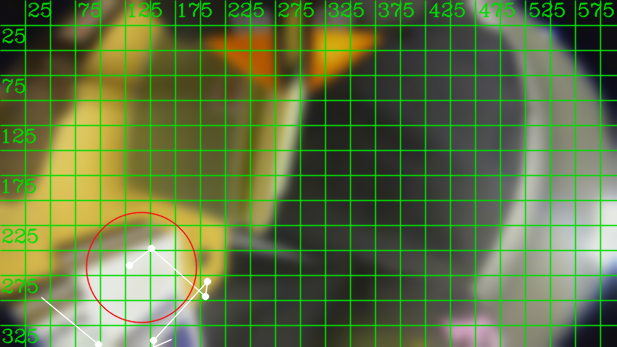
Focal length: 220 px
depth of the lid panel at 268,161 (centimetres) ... 13.7
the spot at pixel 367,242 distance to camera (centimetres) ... 96.3
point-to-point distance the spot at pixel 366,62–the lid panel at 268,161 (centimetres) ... 98.3
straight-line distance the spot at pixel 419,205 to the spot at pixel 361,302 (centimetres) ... 56.8
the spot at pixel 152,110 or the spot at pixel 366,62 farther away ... spot at pixel 366,62
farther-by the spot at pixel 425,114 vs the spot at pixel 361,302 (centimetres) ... 20.1
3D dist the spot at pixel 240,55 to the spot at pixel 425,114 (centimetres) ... 104.0
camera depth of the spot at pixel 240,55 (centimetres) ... 8.4
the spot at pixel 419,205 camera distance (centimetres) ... 96.0
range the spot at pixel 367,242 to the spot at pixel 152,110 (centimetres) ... 99.7
